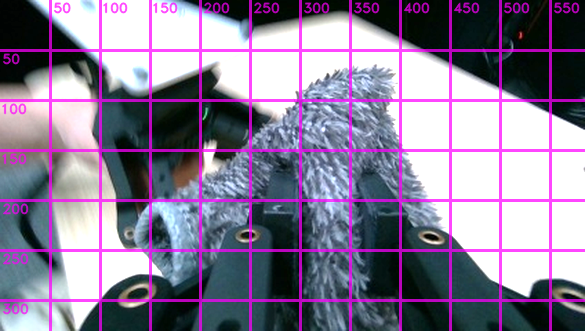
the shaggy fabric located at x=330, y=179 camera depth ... 8.4 cm
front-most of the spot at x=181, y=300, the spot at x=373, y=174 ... the spot at x=181, y=300
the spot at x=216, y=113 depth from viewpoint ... 19.8 cm
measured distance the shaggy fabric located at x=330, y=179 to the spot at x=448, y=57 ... 160.2 cm
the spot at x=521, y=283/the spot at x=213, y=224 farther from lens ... the spot at x=521, y=283
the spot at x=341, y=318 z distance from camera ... 7.2 cm
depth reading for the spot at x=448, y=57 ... 141.4 cm
